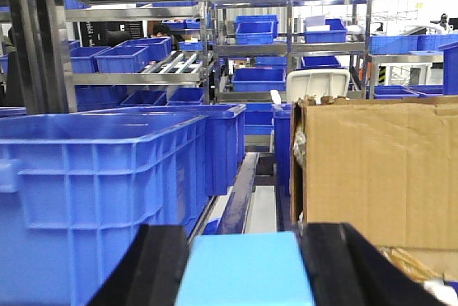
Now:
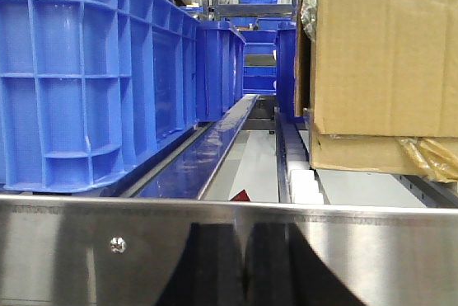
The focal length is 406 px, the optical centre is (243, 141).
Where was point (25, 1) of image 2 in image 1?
[92, 175]
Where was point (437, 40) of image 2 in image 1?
[400, 172]
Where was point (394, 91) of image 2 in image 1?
[369, 210]
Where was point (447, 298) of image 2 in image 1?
out of view
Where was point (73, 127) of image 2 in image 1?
hidden
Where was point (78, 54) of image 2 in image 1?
[128, 207]
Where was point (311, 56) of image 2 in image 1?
[303, 178]
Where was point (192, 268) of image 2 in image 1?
on the gripper
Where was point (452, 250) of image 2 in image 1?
out of view
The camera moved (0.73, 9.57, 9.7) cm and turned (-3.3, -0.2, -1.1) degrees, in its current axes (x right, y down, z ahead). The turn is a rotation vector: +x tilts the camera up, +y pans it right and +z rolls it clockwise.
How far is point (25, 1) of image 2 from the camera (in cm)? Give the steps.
Match in image 1: (92, 175)
Lens distortion: small
With the camera's turn undone = (92, 175) rotated by (3.3, 0.2, 1.1) degrees = (94, 149)
Disparity in y = 149 − 1 = 148 px
Pixels from centre = 149 − 141 = 8 px
Depth = (focal length × move down − pixels from centre × move ahead) ÷ disparity = (406 × 9.57 − 8 × 9.7) ÷ 148 = (3885.42 − 77.6) ÷ 148 = 3807.82 ÷ 148 = 25.7 cm
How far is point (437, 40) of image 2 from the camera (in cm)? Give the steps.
Match in image 1: (400, 172)
Lens distortion: small
With the camera's turn undone = (400, 172) rotated by (3.3, 0.2, 1.1) degrees = (401, 152)
Disparity in y = 152 − 40 = 112 px
Pixels from centre = 152 − 141 = 11 px
Depth = (focal length × move down − pixels from centre × move ahead) ÷ disparity = (406 × 9.57 − 11 × 9.7) ÷ 112 = (3885.42 − 106.7) ÷ 112 = 3778.72 ÷ 112 = 33.7 cm
